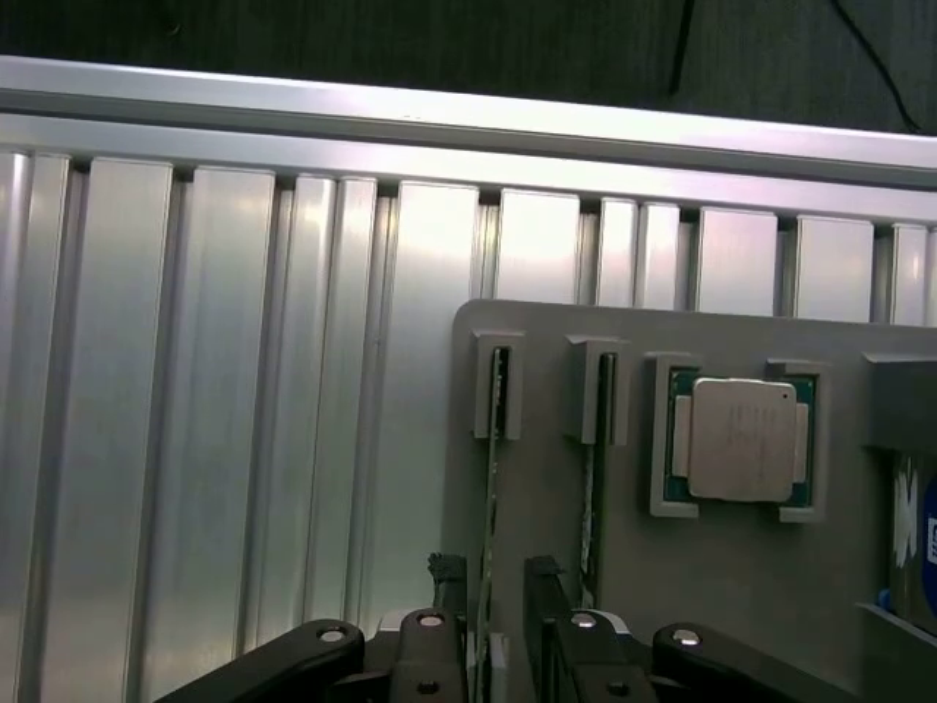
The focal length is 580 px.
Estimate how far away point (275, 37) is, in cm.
106.2
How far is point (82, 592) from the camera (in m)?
0.21
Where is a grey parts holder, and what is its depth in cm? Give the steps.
Location: (759, 571)
Opposite edges: (445, 477), (890, 509)
Size in the image = √((890 - 445)² + (509 - 477)²) = 446 px
Real size ≈ 17.1 cm
Distance = focal length · real size / size in the image = 580 · 17.1 / 446 = 22.2 cm
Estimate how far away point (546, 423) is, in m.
0.21
